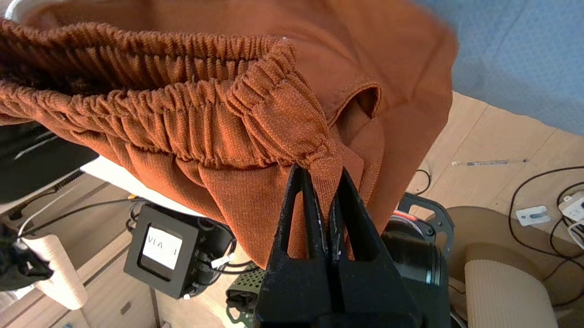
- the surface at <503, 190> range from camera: 0.979 m
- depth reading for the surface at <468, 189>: 1.022 m
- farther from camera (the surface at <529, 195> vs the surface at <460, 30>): the surface at <529, 195>
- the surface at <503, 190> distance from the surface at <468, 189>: 0.104 m
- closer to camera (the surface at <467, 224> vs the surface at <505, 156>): the surface at <505, 156>
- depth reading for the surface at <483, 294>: 0.948 m
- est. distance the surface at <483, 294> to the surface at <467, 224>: 0.240 m
